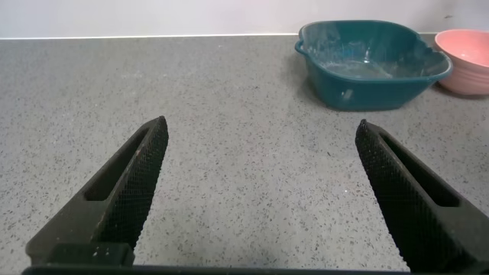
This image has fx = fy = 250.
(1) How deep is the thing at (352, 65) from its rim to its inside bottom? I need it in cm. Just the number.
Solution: 7.4
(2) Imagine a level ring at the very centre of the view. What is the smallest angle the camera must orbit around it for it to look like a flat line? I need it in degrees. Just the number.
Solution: 46
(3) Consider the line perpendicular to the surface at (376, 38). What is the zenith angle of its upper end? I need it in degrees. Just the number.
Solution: 75
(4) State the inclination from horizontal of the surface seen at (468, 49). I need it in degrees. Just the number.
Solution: 60
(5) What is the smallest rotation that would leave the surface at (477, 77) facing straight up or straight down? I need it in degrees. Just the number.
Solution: 68
